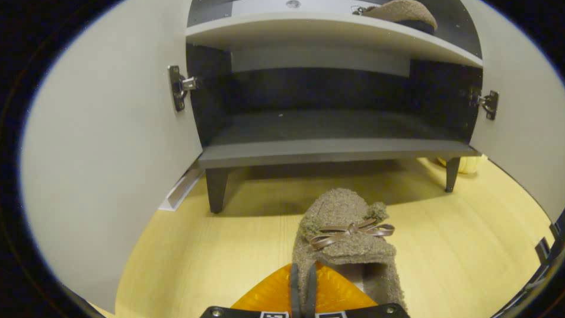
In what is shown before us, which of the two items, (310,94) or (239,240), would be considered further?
(310,94)

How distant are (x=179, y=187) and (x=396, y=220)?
37.5 centimetres

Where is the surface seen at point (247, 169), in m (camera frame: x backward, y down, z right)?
(-0.380, 0.025, -0.071)

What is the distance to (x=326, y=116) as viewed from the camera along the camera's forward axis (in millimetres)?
312

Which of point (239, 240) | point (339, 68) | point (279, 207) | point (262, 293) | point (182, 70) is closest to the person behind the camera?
point (262, 293)

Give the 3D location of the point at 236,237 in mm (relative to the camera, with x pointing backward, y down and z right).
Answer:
(-235, 120, -66)

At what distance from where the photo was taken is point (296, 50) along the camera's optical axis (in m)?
0.31

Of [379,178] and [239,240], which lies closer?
[239,240]

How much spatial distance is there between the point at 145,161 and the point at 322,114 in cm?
28.4

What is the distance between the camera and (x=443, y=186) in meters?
0.27

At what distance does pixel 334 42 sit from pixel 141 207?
0.37m

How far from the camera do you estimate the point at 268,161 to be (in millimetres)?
209

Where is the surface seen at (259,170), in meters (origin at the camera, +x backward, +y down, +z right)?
(-0.376, 0.026, -0.046)

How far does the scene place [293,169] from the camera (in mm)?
367

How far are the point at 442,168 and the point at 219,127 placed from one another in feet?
1.57

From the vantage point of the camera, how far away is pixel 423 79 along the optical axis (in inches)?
11.71

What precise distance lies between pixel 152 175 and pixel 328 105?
0.35 metres

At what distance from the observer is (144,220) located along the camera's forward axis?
0.12 metres

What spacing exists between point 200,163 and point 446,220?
372mm

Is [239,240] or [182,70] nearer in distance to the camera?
[182,70]

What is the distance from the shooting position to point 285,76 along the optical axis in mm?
350

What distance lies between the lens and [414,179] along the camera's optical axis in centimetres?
30.3

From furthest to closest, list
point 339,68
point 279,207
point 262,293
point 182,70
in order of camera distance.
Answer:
point 339,68 > point 279,207 > point 182,70 > point 262,293
